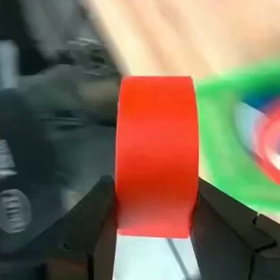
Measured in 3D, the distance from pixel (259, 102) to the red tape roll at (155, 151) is 21.8 cm.
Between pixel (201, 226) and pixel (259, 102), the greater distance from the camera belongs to pixel (259, 102).
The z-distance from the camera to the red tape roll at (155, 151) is 8.9 cm.
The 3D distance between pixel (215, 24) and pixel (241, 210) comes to 26.0 cm.
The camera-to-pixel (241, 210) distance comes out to 8.2 cm.
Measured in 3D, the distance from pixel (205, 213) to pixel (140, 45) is 35.1 cm.
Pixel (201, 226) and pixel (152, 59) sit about 33.0 cm from each other.
